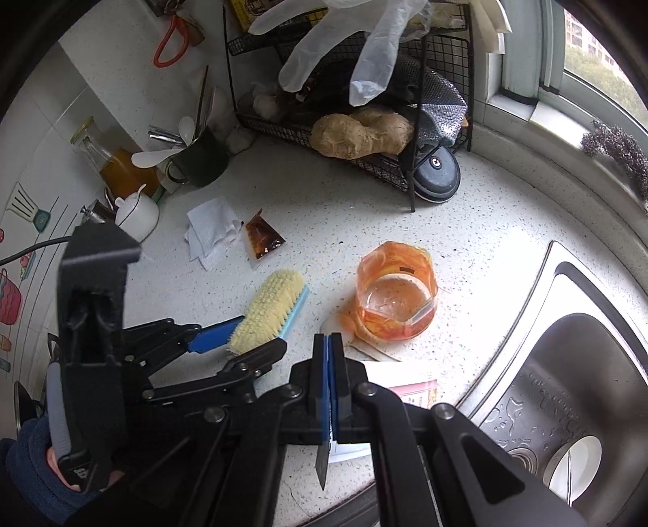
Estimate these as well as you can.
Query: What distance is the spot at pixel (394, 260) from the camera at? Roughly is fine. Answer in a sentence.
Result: The spot at pixel (394, 260) sits about 17 cm away.
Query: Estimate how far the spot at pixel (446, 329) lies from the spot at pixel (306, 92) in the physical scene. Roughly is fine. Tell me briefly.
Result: Around 34 cm.
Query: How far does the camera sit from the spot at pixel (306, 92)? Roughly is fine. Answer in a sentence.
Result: The depth is 28 cm.
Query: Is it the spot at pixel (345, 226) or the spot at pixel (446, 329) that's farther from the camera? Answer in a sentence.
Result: That's the spot at pixel (345, 226).
